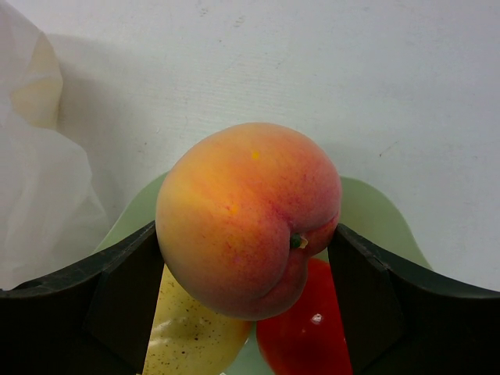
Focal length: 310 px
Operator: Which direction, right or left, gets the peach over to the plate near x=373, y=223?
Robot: Right.
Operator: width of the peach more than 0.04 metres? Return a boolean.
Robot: True
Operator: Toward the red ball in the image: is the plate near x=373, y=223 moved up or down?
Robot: Down.
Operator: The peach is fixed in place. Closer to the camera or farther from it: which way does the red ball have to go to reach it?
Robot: Closer.
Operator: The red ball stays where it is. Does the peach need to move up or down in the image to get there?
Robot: Down.
